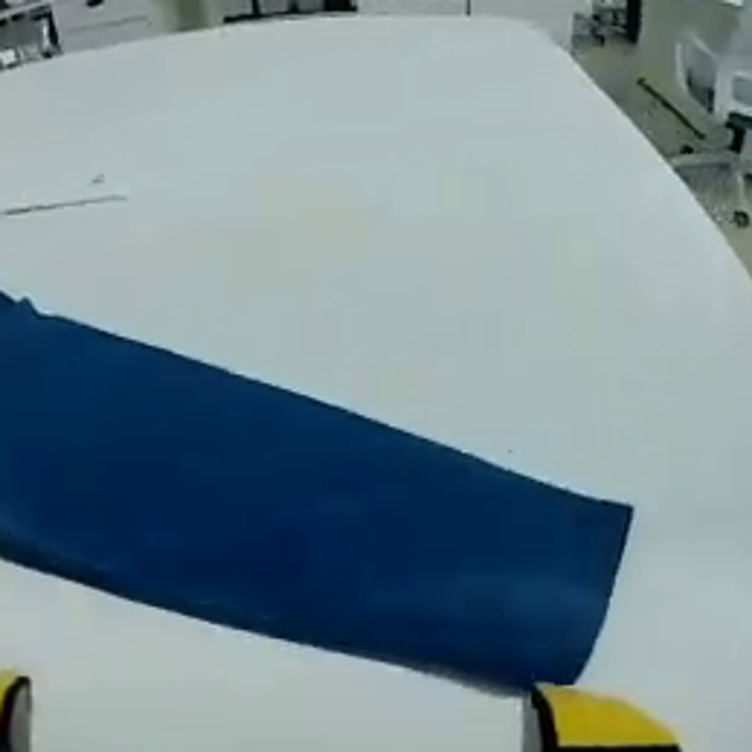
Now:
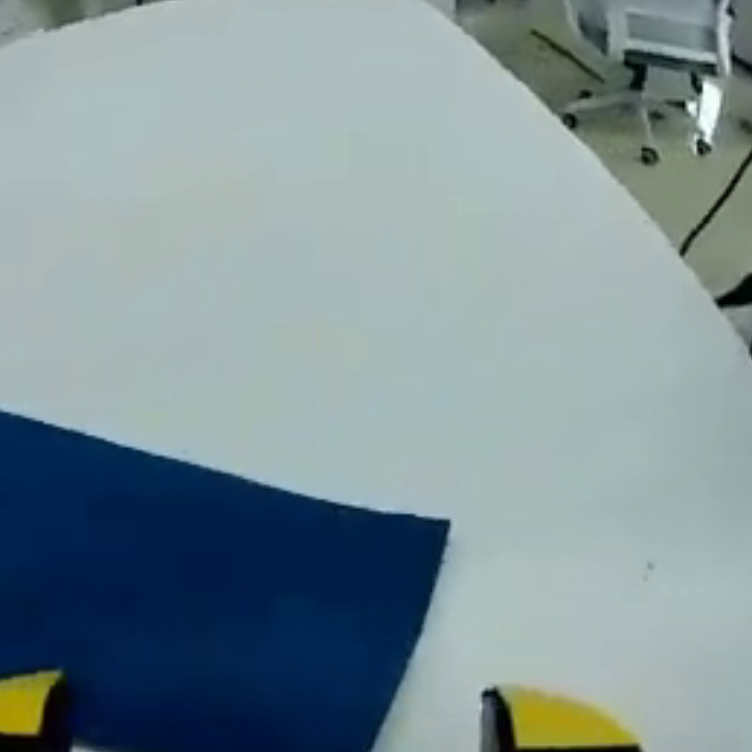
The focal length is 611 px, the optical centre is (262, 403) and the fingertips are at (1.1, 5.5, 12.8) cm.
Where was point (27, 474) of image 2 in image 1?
[254, 430]
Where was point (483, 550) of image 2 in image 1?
[645, 535]
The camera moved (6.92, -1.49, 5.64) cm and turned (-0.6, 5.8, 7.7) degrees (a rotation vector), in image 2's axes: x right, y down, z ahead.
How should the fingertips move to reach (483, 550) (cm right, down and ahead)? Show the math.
Match in image 1: (645, 535)
Lens distortion: too large to triangulate
Depth ≈ 16.7 cm
Right of the camera ≈ 6.4 cm
Down from the camera ≈ 4.3 cm
Offset = (right, down, depth) - fingertips = (6.4, 4.3, 16.7) - (1.1, 5.5, 12.8) = (5.3, -1.2, 3.9) cm
Between the fingers? no
